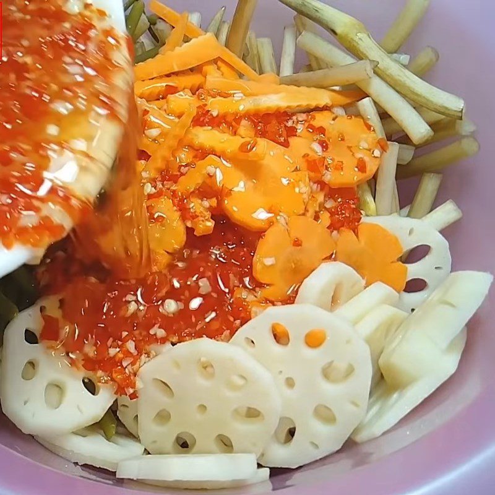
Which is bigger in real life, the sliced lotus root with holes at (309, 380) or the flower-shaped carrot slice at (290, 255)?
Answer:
sliced lotus root with holes
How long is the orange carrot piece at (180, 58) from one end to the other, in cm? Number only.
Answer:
3.9
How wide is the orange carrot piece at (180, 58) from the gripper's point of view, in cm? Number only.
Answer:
1.0
